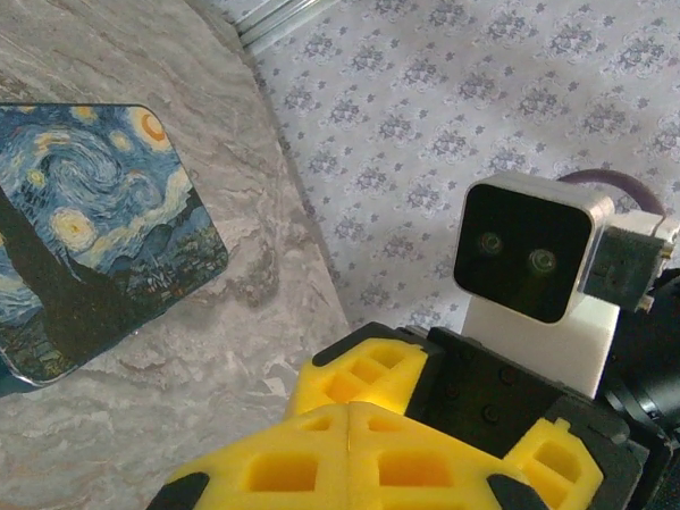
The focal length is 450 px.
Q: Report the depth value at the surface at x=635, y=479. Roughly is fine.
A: about 11 centimetres
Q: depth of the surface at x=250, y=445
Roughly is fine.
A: about 7 centimetres
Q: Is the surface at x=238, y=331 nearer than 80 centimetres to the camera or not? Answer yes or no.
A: yes
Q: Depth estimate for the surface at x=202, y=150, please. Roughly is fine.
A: about 49 centimetres
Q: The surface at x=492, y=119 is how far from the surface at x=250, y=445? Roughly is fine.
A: about 65 centimetres
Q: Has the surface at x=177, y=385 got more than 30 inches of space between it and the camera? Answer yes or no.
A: no
